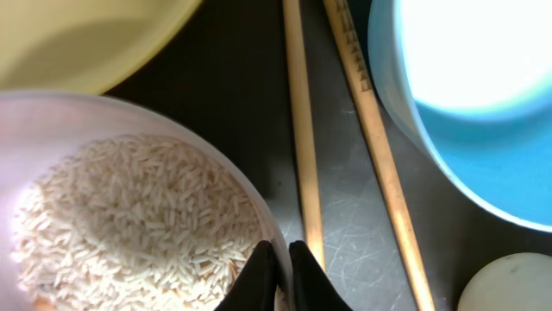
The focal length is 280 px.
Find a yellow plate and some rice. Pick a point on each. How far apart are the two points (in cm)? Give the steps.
Yellow plate: pixel (78, 43), depth ≈ 9.6 cm
Rice: pixel (136, 233), depth ≈ 10.8 cm
Difference in the image plane ≈ 7.1 cm
Depth difference = 10.8 - 9.6 = 1.2 cm
Total distance = √(difference in the image plane² + depth difference²) = √(7.1² + 1.2²) = 7.2 cm
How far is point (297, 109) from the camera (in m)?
0.107
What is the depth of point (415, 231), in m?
0.125
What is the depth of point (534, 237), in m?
0.129
